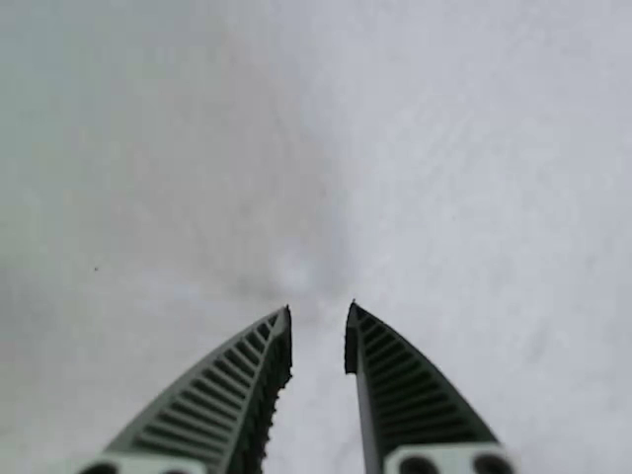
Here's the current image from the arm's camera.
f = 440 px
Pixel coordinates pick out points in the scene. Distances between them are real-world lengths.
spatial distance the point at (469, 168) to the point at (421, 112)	2.3 centimeters
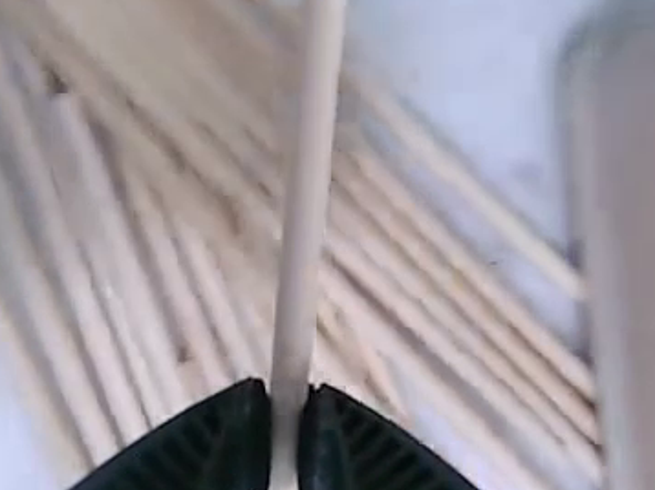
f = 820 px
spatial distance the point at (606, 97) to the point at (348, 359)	8.0 centimeters
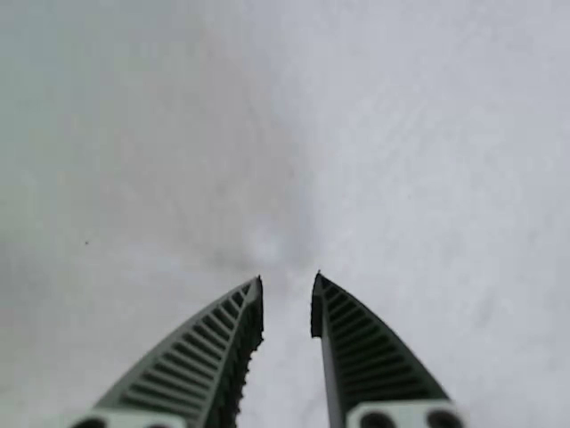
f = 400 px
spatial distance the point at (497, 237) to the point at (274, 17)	11.1 centimeters
